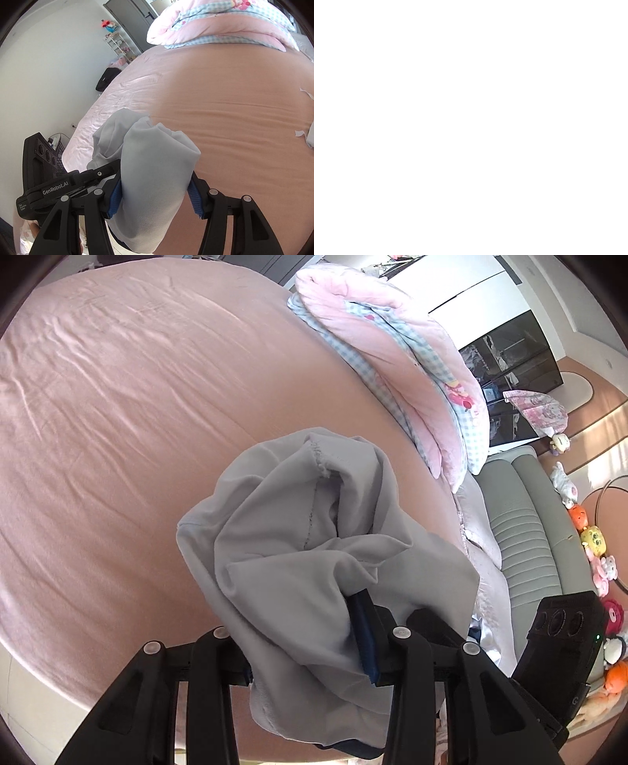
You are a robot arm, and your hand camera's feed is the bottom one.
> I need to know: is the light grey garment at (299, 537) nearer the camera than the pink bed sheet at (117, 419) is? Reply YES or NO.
YES.
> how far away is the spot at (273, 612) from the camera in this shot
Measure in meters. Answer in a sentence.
Seen from the camera, the spot at (273, 612) lies at a depth of 0.084 meters.
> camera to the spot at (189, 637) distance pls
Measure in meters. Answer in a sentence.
The distance between the lens and the spot at (189, 637) is 0.152 meters.
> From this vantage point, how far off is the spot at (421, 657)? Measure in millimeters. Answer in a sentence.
Relative to the camera, the spot at (421, 657) sits at a depth of 65 millimeters.
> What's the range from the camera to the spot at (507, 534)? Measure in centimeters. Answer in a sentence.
The estimated depth of the spot at (507, 534) from the camera is 95.0 centimeters.
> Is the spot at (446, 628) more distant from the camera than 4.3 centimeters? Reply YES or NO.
YES.
